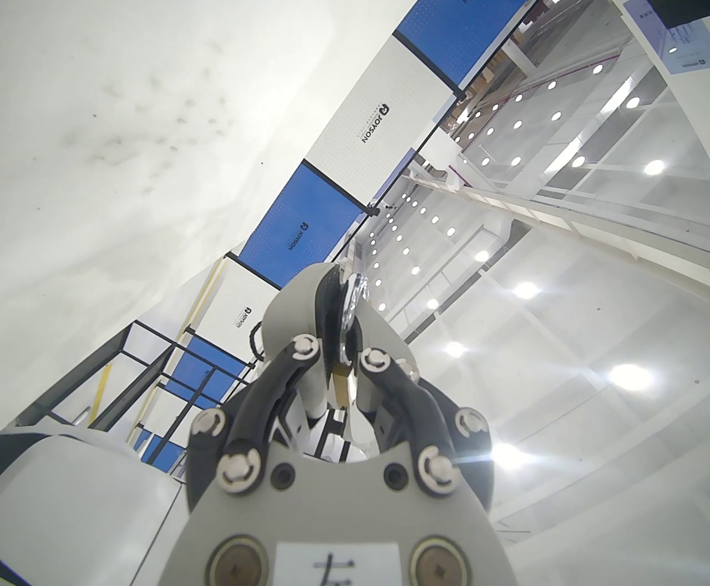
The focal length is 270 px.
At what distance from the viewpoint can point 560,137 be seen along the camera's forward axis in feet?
27.441

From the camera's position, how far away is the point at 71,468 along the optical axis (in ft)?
1.024

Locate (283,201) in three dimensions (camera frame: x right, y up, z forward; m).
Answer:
(-0.739, 1.102, 3.145)

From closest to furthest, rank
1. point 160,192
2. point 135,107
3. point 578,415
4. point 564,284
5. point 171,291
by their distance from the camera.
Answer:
point 135,107 → point 160,192 → point 171,291 → point 578,415 → point 564,284

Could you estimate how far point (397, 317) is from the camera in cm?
1092.4

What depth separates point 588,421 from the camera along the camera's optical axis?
5551mm

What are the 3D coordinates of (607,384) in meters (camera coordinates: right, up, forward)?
(5.816, -2.009, 5.484)

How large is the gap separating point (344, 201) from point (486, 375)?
7.248m

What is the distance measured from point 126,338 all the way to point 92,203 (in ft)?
8.638

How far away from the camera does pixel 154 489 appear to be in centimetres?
36.2

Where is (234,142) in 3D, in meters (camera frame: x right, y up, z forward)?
(-0.091, 0.124, 0.213)

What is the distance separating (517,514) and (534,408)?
2607mm

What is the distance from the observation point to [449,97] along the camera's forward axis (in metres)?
2.511

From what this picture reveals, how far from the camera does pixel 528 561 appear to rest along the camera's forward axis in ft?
18.210

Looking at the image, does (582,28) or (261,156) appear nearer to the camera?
(261,156)

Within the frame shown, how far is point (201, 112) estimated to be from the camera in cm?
14.8

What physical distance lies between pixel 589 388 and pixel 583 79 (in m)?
10.595

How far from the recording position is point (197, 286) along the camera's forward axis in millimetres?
3455

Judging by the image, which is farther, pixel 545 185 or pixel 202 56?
pixel 545 185

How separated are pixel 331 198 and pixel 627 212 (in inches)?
328.53

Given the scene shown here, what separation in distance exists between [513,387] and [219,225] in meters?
8.659

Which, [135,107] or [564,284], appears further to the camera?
[564,284]

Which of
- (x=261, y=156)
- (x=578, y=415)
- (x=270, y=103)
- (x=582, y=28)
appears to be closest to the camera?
(x=270, y=103)
